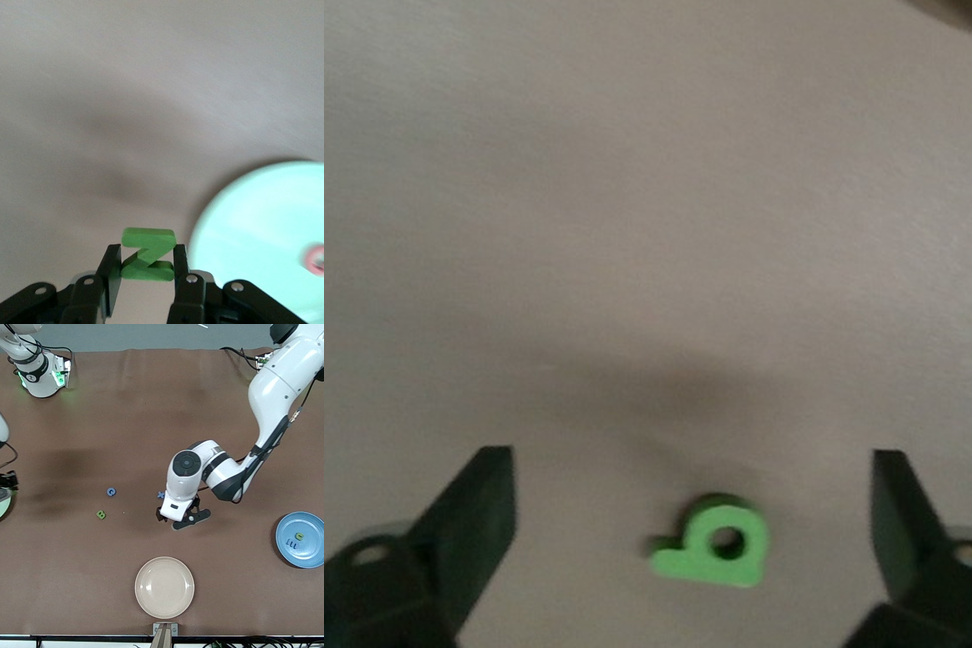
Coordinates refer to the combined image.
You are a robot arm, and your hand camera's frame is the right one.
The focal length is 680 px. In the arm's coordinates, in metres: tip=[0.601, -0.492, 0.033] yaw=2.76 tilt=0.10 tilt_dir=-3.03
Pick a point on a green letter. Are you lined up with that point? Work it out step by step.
Green letter: at (721, 544)
Where the gripper would land: (688, 441)
Error right in the picture ≈ 0.010 m
Error up in the picture ≈ -0.032 m
Picture right, in the arm's axes = (cos(yaw), sin(yaw)) = (cos(2.76), sin(2.76)) = (-0.928, 0.372)
Picture up, in the arm's axes = (-sin(yaw), cos(yaw)) = (-0.372, -0.928)
Move = error right × picture right + error up × picture up = 0.010 × (-0.928, 0.372) + (-0.032) × (-0.372, -0.928) = (0.003, 0.033) m
Target = tip + move = (0.601, -0.492) + (0.003, 0.033) = (0.604, -0.459) m
Length of the move = √(0.003² + 0.033²) = 0.033 m
Lined up (within 0.02 m)? 0.033 ≥ 0.02, so no
